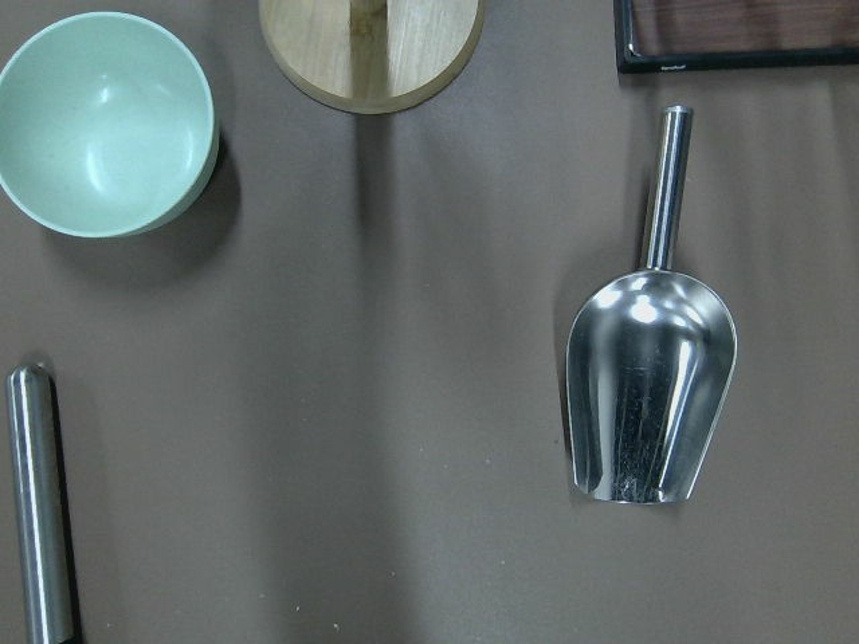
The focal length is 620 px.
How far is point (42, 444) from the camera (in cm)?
38.8
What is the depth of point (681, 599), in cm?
38.7
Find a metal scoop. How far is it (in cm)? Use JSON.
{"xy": [651, 349], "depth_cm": 36.7}
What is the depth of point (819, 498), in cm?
38.8
